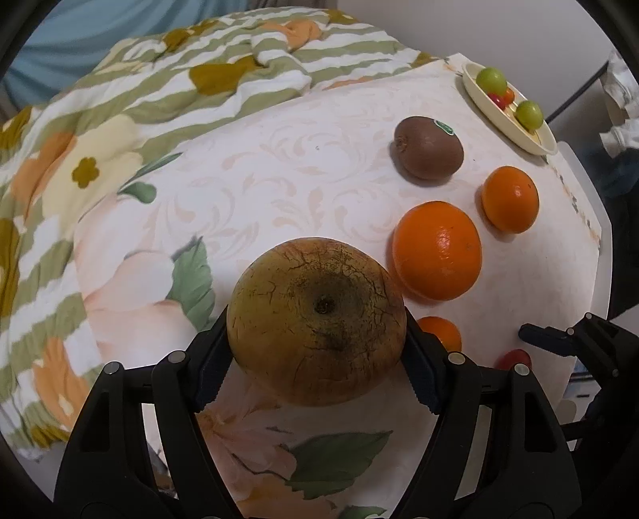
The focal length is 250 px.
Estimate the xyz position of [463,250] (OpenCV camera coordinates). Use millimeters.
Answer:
(77, 3, 112)

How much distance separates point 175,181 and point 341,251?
13.4 cm

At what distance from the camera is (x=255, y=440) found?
102mm

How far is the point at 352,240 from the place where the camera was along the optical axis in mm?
153

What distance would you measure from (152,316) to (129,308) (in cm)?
1.9

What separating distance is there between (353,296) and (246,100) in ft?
1.428

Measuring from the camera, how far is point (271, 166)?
16.5cm

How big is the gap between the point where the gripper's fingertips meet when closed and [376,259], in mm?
49

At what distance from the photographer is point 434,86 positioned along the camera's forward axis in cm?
24.9

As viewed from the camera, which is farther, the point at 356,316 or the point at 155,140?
the point at 155,140

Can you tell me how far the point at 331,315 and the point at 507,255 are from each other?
18.6 cm

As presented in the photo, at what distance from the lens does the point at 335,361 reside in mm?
68

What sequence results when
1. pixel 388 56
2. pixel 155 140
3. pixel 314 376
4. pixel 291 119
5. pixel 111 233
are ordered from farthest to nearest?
1. pixel 388 56
2. pixel 155 140
3. pixel 291 119
4. pixel 111 233
5. pixel 314 376

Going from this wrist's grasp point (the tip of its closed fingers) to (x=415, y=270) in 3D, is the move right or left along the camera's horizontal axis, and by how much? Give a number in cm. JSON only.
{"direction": "right", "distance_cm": 5.1}

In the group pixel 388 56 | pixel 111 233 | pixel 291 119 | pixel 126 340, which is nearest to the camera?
pixel 126 340

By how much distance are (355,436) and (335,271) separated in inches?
4.20

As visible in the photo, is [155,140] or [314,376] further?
[155,140]

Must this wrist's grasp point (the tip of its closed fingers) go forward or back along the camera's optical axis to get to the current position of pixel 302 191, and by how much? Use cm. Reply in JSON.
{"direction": "forward", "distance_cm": 3.0}

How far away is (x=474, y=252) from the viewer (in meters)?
0.115

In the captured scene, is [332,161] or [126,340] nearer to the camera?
[126,340]

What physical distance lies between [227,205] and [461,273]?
14.4 cm

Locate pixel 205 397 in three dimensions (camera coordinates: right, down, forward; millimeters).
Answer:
(-37, 50, 64)

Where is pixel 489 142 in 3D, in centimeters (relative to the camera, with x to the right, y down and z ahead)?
(20.7, -12.4, 22.3)

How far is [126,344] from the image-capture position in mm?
107

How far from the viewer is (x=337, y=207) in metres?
0.159

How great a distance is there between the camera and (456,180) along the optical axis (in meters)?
0.187

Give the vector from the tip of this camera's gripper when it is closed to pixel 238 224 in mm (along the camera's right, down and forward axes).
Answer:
(-48, -47, 16)
